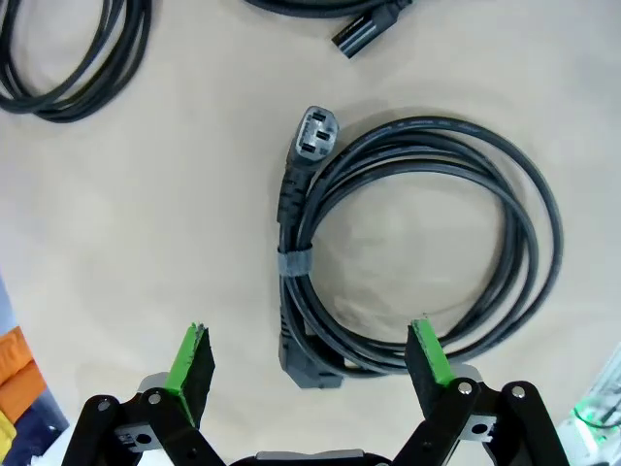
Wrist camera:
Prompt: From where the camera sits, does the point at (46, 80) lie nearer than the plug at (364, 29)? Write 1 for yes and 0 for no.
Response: 0

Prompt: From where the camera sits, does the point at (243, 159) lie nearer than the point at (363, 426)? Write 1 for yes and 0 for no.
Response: 1

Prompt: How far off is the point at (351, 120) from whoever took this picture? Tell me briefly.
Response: Somewhere near 0.172m.

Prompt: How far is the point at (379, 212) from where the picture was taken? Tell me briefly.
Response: Roughly 0.191m.

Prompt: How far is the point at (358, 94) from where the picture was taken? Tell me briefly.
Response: Approximately 0.166m.

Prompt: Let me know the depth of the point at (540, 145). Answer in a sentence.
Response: The point at (540, 145) sits about 0.161m away.

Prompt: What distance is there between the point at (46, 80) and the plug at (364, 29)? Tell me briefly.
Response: Looks like 0.211m.

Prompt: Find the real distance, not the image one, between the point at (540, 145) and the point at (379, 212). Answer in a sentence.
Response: It's about 0.102m.

